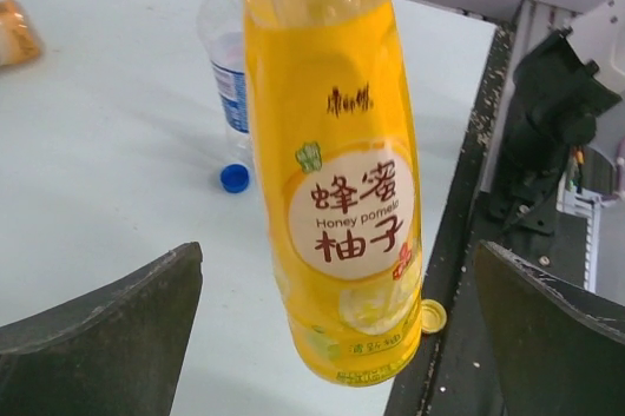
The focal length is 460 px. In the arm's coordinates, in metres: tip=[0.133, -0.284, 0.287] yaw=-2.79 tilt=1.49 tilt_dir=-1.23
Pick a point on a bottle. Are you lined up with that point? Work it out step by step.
Bottle: at (328, 86)
Spot straight below the gripper: (333, 302)
Offset right in the picture: about -0.004 m
Offset up in the picture: about 0.032 m
Picture right, in the arm's axes = (cos(yaw), sin(yaw)) = (cos(-2.79), sin(-2.79)) = (-0.939, -0.344)
Picture up, in the arm's axes = (-sin(yaw), cos(yaw)) = (0.344, -0.939)
Move = offset right * picture right + offset up * picture up = -0.004 * (-0.939, -0.344) + 0.032 * (0.344, -0.939) = (0.015, -0.029) m
New position = tip + move = (0.133, -0.284) + (0.015, -0.029) = (0.148, -0.313) m
Distance to move = sqrt(0.015^2 + (-0.029)^2) = 0.033 m
Lined up (within 0.02 m)? 0.033 >= 0.02, so no
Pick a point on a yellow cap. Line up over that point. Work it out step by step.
Yellow cap: at (432, 312)
Spot straight below the gripper: (333, 302)
Offset right in the picture: about 0.100 m
Offset up in the picture: about 0.088 m (measured in the arm's xy plane; from this camera angle, the point appears below the landing spot)
Picture right, in the arm's axes = (cos(yaw), sin(yaw)) = (cos(-2.79), sin(-2.79)) = (-0.939, -0.344)
Picture up, in the arm's axes = (-sin(yaw), cos(yaw)) = (0.344, -0.939)
Move = offset right * picture right + offset up * picture up = 0.100 * (-0.939, -0.344) + 0.088 * (0.344, -0.939) = (-0.064, -0.117) m
New position = tip + move = (0.133, -0.284) + (-0.064, -0.117) = (0.069, -0.401) m
Distance to move = sqrt((-0.064)^2 + (-0.117)^2) = 0.133 m
Lined up before the move (within 0.02 m)? 0.133 >= 0.02, so no
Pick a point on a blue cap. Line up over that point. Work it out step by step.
Blue cap: at (234, 177)
Spot straight below the gripper: (333, 302)
Offset right in the picture: about -0.098 m
Offset up in the picture: about 0.226 m
Picture right, in the arm's axes = (cos(yaw), sin(yaw)) = (cos(-2.79), sin(-2.79)) = (-0.939, -0.344)
Picture up, in the arm's axes = (-sin(yaw), cos(yaw)) = (0.344, -0.939)
Move = offset right * picture right + offset up * picture up = -0.098 * (-0.939, -0.344) + 0.226 * (0.344, -0.939) = (0.170, -0.179) m
New position = tip + move = (0.133, -0.284) + (0.170, -0.179) = (0.303, -0.463) m
Distance to move = sqrt(0.170^2 + (-0.179)^2) = 0.247 m
Lined up before the move (within 0.02 m)? 0.247 >= 0.02, so no
